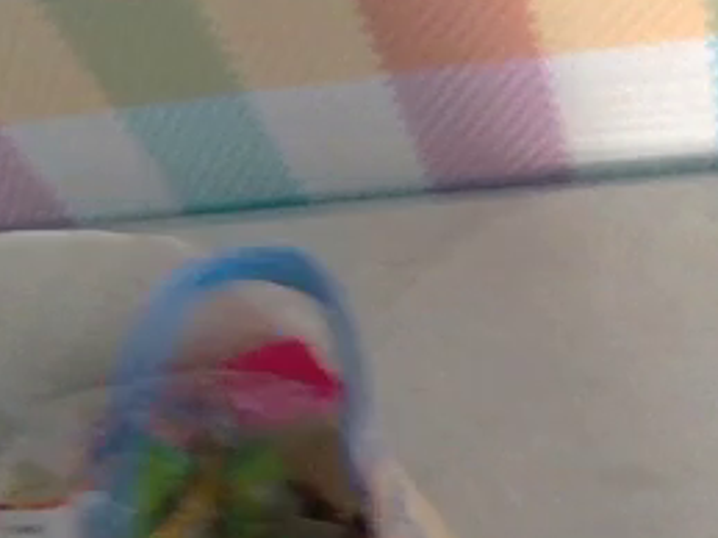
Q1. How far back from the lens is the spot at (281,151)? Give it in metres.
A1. ~0.684 m

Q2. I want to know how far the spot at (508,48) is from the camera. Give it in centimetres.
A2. ~58.6 cm

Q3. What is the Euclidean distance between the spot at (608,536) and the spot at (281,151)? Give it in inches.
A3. ~12.5 in

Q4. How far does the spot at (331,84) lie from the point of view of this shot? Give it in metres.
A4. ~0.632 m

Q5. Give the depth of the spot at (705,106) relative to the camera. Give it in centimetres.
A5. ~58.9 cm

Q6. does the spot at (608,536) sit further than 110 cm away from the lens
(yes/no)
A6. No

